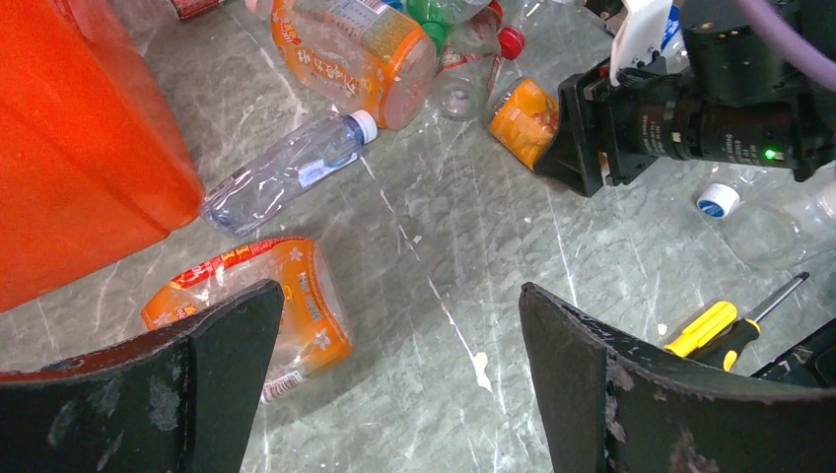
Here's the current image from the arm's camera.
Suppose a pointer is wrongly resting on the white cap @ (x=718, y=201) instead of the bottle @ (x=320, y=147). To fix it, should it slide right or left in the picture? left
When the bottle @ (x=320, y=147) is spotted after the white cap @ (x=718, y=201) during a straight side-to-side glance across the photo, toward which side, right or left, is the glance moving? left
